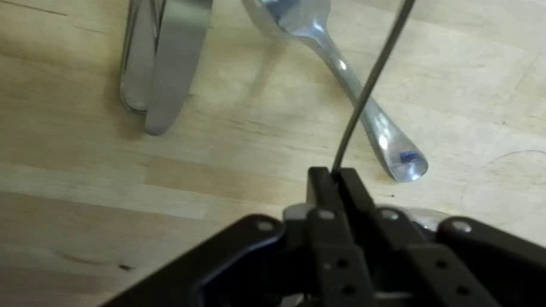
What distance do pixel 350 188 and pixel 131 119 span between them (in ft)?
0.477

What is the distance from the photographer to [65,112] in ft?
0.772

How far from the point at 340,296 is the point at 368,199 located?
59 mm

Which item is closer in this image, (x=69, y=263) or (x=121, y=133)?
(x=121, y=133)

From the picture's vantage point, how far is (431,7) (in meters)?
0.227

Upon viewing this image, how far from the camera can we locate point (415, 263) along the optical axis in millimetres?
99

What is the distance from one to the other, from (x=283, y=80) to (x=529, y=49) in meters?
0.137

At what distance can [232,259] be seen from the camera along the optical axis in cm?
10.5

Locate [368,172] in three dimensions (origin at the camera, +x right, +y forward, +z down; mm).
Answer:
(62, 288, 12)

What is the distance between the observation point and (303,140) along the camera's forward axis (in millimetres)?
266

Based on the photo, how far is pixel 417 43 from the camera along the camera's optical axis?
0.779 ft

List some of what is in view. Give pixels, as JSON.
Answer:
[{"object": "silver spoon", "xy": [380, 62]}]

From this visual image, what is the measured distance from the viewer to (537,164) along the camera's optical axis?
300 millimetres

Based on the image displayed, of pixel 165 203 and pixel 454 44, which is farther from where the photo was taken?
pixel 165 203

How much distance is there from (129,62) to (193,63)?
33mm

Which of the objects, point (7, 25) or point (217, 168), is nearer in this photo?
point (7, 25)

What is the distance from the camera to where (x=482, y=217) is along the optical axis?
0.326m

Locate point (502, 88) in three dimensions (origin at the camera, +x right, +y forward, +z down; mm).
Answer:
(134, 262, -38)
